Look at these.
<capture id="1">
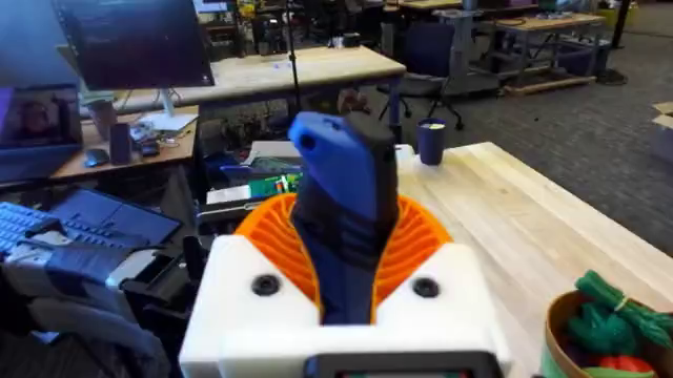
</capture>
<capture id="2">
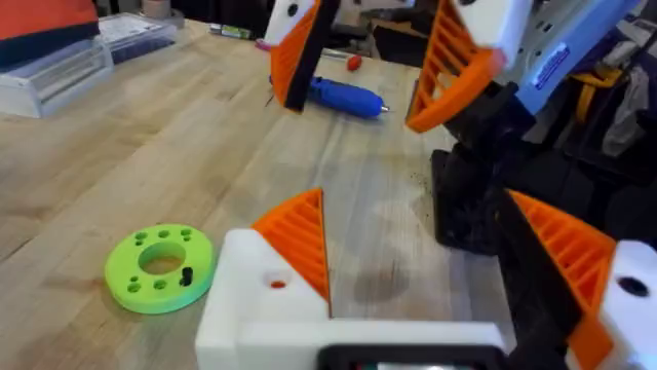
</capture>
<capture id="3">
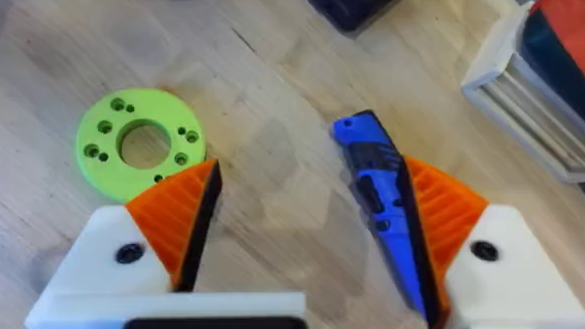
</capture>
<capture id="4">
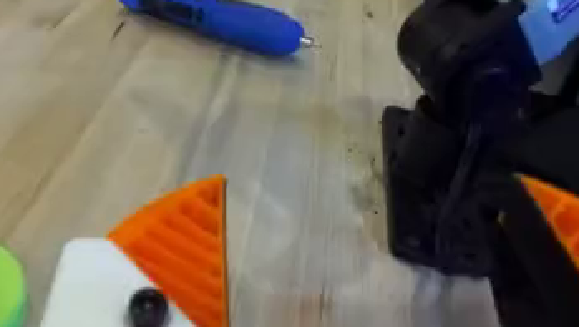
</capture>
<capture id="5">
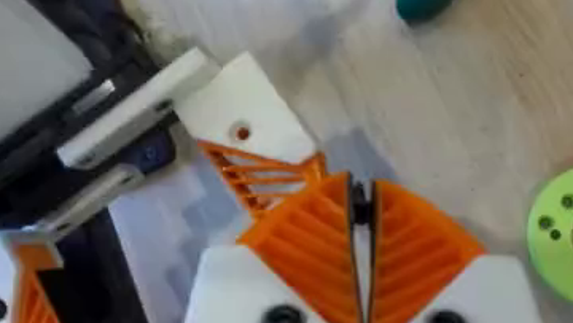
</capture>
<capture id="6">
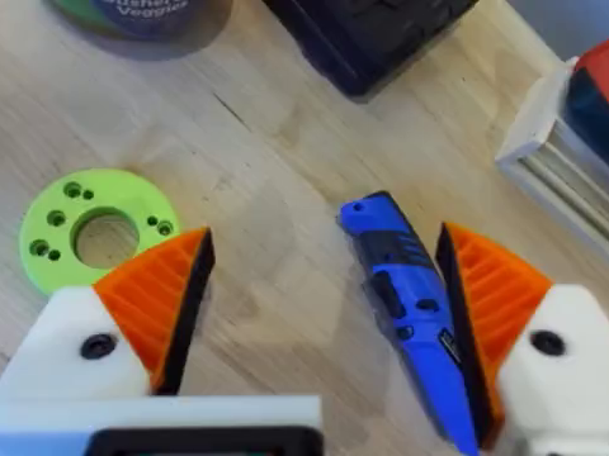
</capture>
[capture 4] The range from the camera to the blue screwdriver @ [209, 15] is 0.62 meters.
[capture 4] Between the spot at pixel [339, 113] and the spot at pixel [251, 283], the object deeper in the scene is the spot at pixel [339, 113].
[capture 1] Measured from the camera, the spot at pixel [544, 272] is 0.63 meters away.
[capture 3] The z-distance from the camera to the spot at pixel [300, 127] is 0.34 meters.
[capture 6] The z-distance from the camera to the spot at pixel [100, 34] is 0.32 meters.
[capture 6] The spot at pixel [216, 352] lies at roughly 0.31 meters from the camera.
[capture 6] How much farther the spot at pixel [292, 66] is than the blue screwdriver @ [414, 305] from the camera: 0.06 meters.
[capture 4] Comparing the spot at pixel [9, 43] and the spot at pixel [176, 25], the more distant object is the spot at pixel [176, 25].
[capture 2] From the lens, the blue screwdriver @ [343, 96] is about 0.62 meters away.
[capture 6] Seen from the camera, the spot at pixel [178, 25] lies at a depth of 0.33 meters.
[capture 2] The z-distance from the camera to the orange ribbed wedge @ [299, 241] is 0.15 meters.
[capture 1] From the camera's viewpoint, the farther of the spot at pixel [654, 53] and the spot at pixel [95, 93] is the spot at pixel [654, 53].
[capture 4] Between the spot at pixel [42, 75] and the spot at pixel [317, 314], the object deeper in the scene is the spot at pixel [42, 75].
